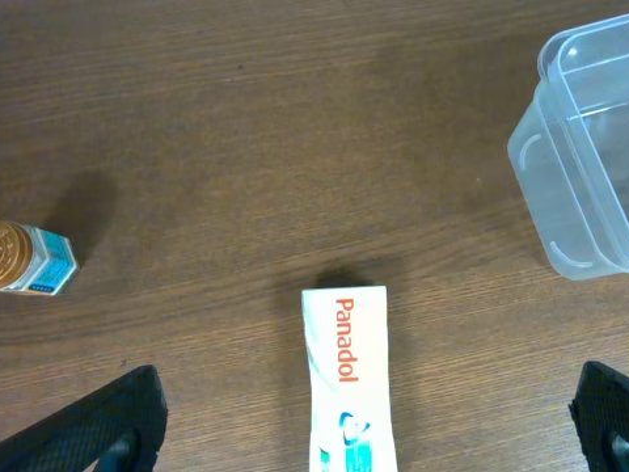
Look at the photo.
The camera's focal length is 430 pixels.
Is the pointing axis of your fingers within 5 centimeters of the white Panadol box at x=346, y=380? No.
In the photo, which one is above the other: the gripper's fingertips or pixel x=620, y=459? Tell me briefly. In the photo, the gripper's fingertips are above pixel x=620, y=459.
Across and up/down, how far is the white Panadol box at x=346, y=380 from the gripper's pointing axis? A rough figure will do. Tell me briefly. The gripper should go 1 centimeter left and 10 centimeters down.
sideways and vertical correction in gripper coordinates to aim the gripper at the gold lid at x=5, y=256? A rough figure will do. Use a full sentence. It's 20 centimeters left and 4 centimeters down in the gripper's frame.
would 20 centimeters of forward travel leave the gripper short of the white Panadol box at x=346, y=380 No.
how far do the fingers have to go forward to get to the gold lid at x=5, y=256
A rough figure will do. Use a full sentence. The remaining forward travel before the fingers are even with the gold lid at x=5, y=256 is 13 centimeters.
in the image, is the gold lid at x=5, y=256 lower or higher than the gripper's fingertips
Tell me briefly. The gold lid at x=5, y=256 is higher in the image.
